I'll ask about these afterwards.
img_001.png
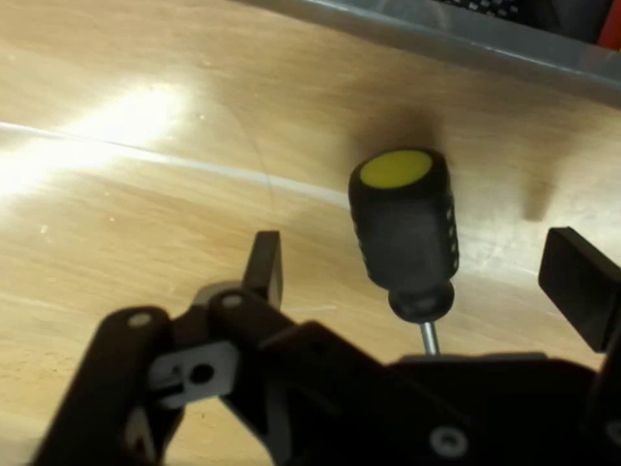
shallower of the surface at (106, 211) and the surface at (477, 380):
The surface at (477, 380)
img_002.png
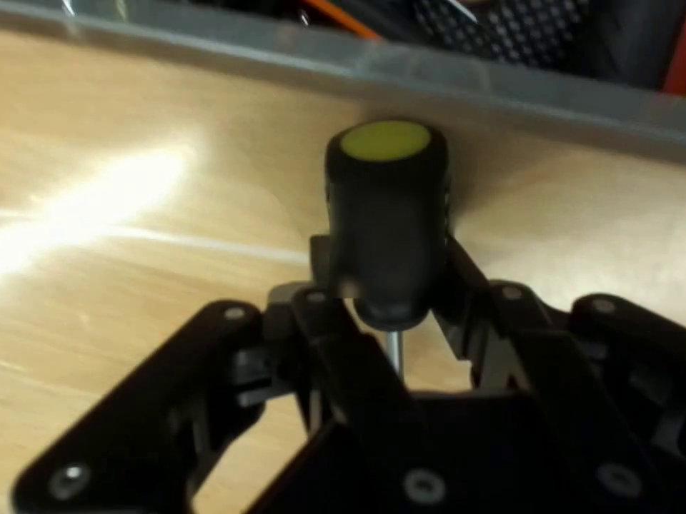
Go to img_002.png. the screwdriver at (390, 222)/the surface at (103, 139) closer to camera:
The screwdriver at (390, 222)
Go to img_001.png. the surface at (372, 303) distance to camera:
0.21 m
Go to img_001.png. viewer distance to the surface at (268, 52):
0.15 m
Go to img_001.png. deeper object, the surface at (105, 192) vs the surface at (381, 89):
The surface at (105, 192)
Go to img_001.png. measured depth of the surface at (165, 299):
0.22 m
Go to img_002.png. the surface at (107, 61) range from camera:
0.15 m
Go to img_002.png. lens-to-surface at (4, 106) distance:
0.16 m
